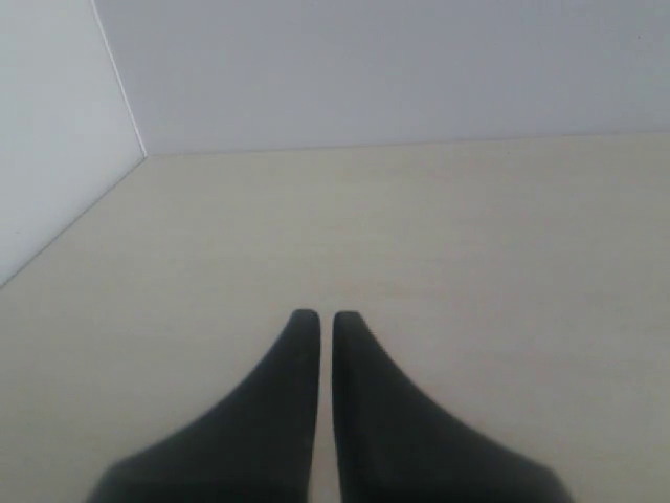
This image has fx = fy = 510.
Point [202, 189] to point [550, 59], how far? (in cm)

Approximately 45.4 cm.

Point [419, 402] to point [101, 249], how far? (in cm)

Approximately 55.2 cm.

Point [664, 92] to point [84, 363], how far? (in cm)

Approximately 68.0 cm.

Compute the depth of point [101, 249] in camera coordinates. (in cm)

Approximately 56.2 cm.

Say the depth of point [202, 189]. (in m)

Approximately 0.664 m.

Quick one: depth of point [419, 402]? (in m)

Approximately 0.078 m.

